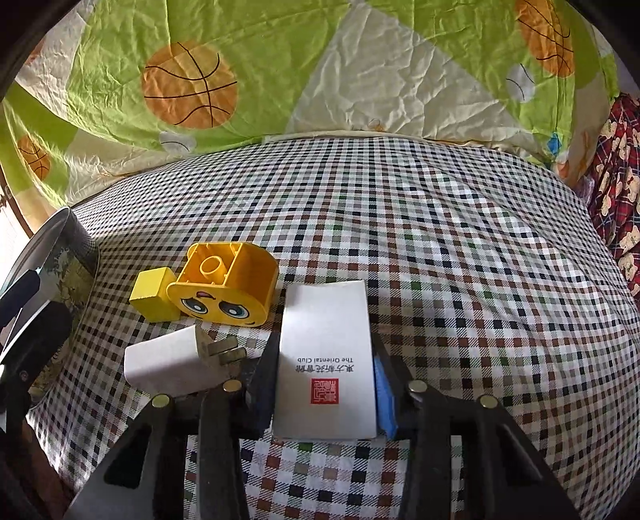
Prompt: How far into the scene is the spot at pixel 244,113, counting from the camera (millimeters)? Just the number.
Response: 277

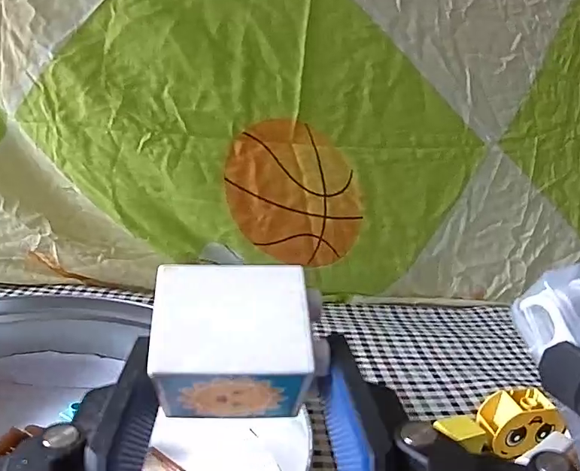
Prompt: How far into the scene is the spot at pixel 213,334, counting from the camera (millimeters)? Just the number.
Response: 104

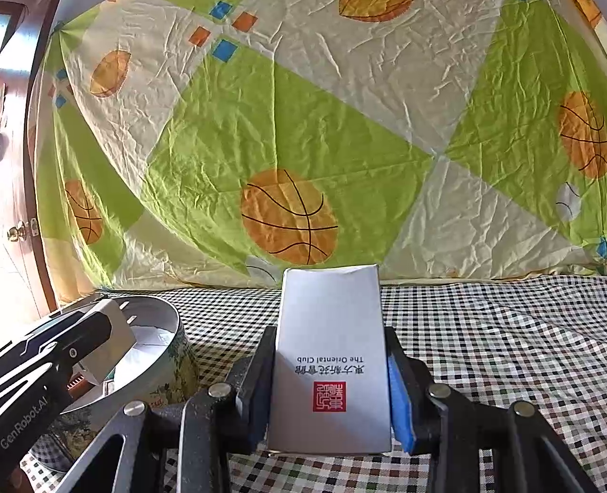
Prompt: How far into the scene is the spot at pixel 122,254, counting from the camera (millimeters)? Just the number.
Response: 565

